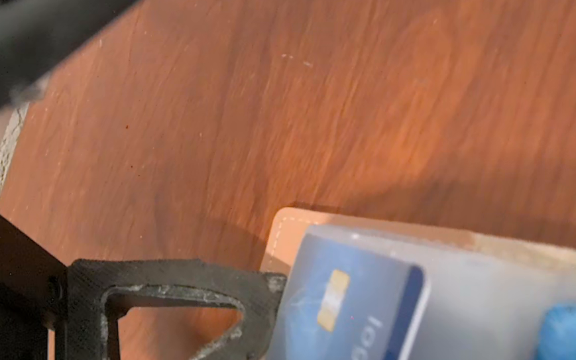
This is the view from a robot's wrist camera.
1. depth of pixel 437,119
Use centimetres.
About 12.1 cm
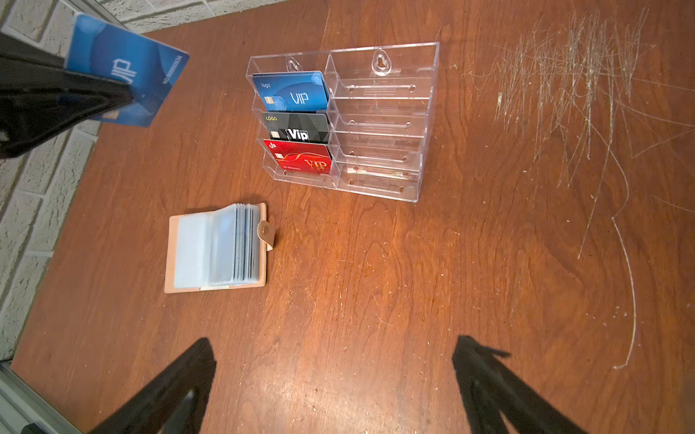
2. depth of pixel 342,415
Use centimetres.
About 25.3 cm
